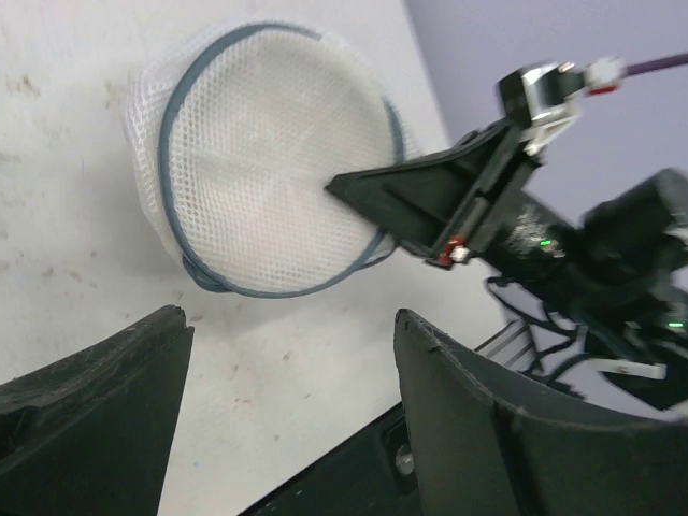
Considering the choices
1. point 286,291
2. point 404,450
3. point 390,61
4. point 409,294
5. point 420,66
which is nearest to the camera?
point 286,291

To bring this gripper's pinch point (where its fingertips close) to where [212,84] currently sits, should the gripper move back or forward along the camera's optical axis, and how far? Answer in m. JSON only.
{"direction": "forward", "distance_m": 0.091}

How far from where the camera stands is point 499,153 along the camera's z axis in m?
0.298

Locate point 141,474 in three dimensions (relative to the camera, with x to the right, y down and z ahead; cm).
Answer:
(-4.7, 5.1, 10.4)

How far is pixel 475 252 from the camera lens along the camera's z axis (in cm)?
29.9

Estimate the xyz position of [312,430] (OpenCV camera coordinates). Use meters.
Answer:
(-0.030, 0.158, 0.422)

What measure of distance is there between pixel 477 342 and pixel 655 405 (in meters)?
0.333

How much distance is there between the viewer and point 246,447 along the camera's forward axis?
1.214 ft

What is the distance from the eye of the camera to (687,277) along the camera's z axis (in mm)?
626

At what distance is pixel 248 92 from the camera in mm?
257

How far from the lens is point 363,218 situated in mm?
311

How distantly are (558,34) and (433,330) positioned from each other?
69.3cm

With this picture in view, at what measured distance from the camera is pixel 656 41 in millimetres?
603

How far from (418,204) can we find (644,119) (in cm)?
48.6

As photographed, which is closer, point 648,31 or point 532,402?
point 532,402

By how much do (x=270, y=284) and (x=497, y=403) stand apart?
208mm

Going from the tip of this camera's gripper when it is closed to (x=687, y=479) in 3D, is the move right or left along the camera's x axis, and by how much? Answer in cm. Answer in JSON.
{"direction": "right", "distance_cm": 4.6}

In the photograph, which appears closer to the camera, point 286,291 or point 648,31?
point 286,291

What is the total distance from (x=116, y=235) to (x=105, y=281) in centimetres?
3.5

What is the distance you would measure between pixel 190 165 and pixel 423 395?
0.180 m

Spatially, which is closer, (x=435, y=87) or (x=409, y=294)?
(x=409, y=294)

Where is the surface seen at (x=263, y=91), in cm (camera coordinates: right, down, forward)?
(-4.6, -9.5, 26.3)

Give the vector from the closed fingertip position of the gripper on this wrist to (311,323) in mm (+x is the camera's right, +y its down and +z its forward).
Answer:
(-15, 44, 302)

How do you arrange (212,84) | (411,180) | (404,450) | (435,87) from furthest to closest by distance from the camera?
(435,87)
(404,450)
(411,180)
(212,84)

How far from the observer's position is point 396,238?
0.311m

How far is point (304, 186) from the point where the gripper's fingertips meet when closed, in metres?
0.157

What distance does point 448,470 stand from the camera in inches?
3.63
